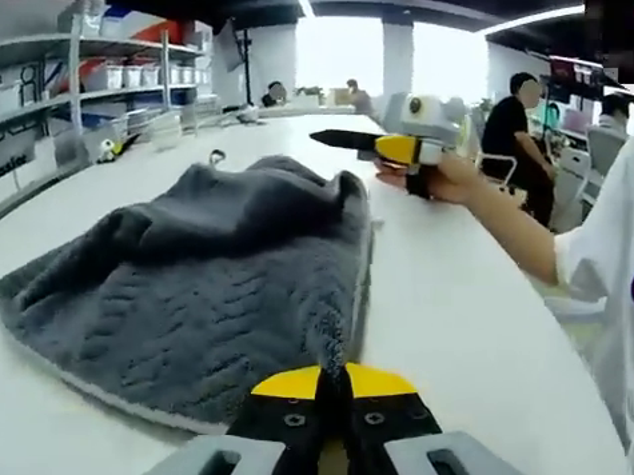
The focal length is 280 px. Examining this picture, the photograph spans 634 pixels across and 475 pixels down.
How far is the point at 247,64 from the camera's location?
180.7cm

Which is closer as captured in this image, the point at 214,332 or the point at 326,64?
the point at 214,332

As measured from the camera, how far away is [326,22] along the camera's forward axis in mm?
4657

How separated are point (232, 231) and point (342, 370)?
153 millimetres

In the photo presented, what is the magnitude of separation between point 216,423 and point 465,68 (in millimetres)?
6379

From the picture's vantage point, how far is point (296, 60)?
5.149 meters

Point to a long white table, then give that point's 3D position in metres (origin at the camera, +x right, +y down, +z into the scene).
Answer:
(473, 310), at (0.111, 0.052, 0.176)

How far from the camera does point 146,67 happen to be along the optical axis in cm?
234.0

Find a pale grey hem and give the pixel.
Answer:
(186, 290)

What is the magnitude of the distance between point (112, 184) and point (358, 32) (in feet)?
19.380

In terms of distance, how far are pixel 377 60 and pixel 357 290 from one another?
599.6cm

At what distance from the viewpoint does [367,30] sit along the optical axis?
4568 millimetres

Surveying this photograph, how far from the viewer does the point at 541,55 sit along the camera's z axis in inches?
150.40

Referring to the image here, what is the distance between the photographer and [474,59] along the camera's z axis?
4314mm

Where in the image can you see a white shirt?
(619, 243)

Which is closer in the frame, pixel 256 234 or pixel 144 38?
pixel 256 234

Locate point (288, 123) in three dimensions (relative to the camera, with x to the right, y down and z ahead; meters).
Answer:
(-0.139, -0.551, 1.292)

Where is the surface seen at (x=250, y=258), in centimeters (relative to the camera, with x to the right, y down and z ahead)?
(-5.1, 1.6, 21.2)

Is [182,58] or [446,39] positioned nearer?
[182,58]

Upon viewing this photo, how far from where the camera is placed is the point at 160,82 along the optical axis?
268.8 cm
